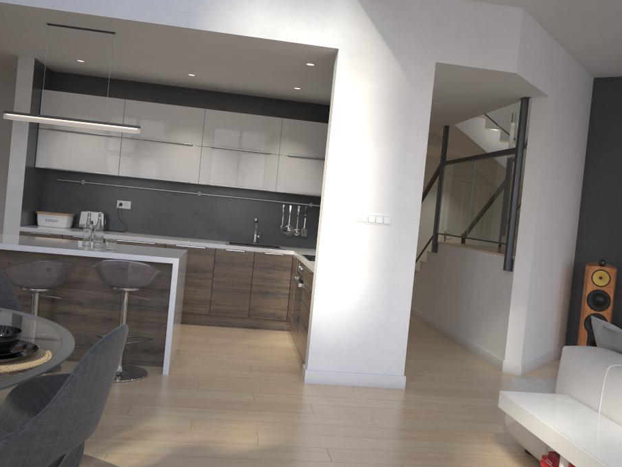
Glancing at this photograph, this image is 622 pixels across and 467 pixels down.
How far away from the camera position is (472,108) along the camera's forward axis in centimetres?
622

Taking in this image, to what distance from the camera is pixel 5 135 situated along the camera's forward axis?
7584 millimetres

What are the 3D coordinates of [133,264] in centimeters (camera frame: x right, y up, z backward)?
(-120, -21, -412)

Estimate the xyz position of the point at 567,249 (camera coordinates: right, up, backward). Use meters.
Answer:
(2.66, -0.17, -6.24)

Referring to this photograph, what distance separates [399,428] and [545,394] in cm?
106

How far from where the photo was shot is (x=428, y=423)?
389cm

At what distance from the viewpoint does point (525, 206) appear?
5414mm

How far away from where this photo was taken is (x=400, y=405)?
4204mm

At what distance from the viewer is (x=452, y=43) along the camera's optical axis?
4556 millimetres

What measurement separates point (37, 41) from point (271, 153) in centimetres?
245

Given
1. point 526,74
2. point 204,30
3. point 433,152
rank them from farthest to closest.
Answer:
1. point 433,152
2. point 526,74
3. point 204,30

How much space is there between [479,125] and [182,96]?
441 centimetres

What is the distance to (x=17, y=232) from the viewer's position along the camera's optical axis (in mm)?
5948

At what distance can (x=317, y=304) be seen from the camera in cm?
453

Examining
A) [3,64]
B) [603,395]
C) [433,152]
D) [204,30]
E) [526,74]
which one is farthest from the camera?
[433,152]

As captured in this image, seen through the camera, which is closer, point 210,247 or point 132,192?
point 210,247

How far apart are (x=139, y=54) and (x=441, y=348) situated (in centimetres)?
408

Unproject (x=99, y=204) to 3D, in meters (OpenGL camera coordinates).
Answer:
(-2.31, 0.31, -6.61)

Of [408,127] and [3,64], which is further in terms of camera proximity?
[3,64]

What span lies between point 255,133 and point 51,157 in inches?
82.8

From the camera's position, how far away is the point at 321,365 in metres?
4.56

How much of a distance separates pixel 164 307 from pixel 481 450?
2456mm

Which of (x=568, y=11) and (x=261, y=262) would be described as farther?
(x=261, y=262)
